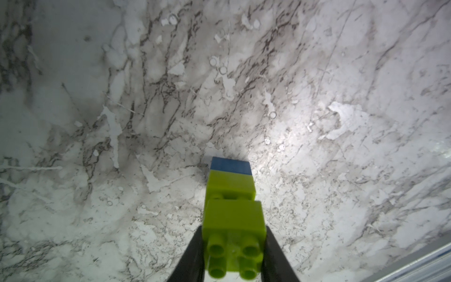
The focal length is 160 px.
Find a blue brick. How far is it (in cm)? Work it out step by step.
Location: (230, 167)
Edge pixels: (210, 162), (250, 168)
Size in the image = sqrt((250 - 210)^2 + (168 - 162)^2) = 40 px
Actual size ≈ 3.0 cm
Distance from the camera = focal length * actual size / size in the image = 160 * 3.0 / 40 = 12.0 cm
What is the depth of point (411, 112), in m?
0.118
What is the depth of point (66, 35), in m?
0.095
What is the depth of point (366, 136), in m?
0.124
